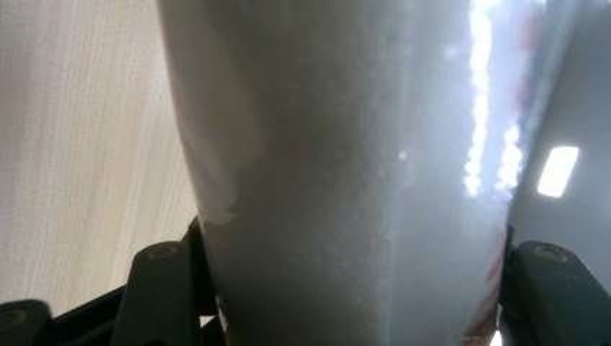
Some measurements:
What's the camera depth reading for the spot at (322, 209) in millimetres?
around 56 millimeters
From this vantage point, how far off is the spot at (346, 234) in millimetres?
around 57 millimeters
From where this photo was taken, how far away is the spot at (164, 229) in millimetres?
around 257 millimeters
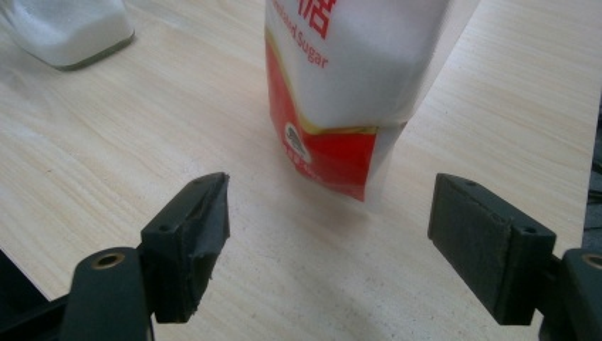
What's the camera depth reading for the spot at (571, 142) in millimetres?
around 212 millimeters
From this vantage point, how far off is the spot at (172, 193) in millimetres?
around 175 millimeters
From where this photo was taken, how far away is the spot at (337, 122) in millimetres?
around 112 millimeters
